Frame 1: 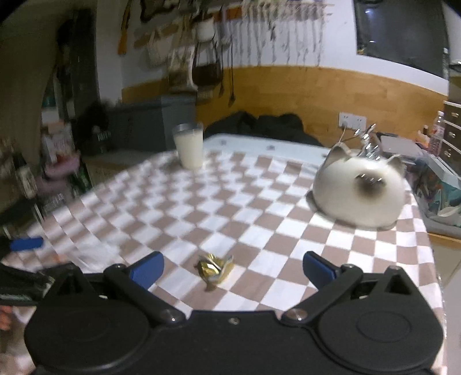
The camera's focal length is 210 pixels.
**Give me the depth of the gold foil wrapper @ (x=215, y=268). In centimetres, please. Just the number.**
25.6

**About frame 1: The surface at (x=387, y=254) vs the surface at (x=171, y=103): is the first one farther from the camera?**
Nope.

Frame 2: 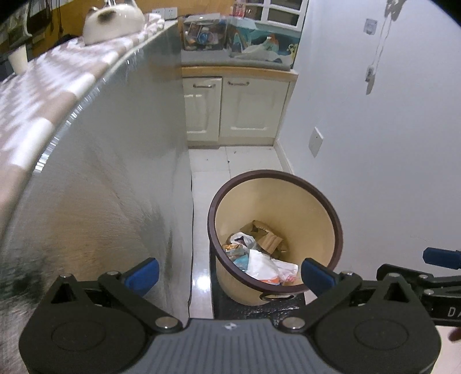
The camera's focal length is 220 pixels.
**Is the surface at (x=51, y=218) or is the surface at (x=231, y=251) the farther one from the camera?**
surface at (x=231, y=251)

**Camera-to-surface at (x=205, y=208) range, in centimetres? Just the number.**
100.2

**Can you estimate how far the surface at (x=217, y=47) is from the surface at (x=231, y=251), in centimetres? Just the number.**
106.7

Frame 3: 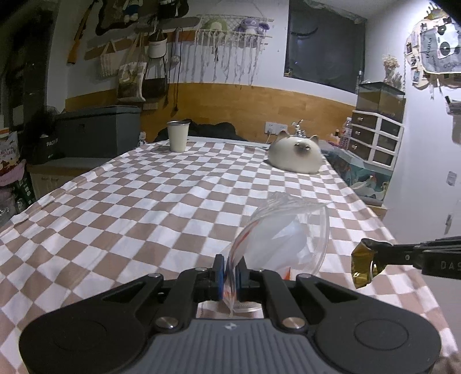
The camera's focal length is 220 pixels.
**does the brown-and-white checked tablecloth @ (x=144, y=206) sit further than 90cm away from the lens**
Nope.

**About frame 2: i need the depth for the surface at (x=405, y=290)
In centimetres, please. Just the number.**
6.5

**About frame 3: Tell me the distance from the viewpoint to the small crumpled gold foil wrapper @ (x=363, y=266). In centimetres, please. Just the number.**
19.4

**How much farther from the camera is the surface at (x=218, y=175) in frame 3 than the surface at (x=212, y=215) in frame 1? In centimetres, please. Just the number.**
16.9

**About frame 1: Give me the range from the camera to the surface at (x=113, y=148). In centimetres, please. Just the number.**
163.2

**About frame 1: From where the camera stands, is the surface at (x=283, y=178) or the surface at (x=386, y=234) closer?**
surface at (x=386, y=234)

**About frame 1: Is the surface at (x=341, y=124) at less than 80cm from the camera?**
Nope.

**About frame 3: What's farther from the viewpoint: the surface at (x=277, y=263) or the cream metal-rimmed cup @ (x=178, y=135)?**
cream metal-rimmed cup @ (x=178, y=135)

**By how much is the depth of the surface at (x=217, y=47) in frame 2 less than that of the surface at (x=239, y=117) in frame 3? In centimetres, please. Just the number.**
60.7

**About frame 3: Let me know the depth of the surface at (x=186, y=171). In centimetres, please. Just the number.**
55.4

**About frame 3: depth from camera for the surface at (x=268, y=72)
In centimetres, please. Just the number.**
136.0

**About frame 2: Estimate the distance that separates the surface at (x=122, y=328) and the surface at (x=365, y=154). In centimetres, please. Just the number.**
70.6

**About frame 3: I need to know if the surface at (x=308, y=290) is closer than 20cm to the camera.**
Yep.

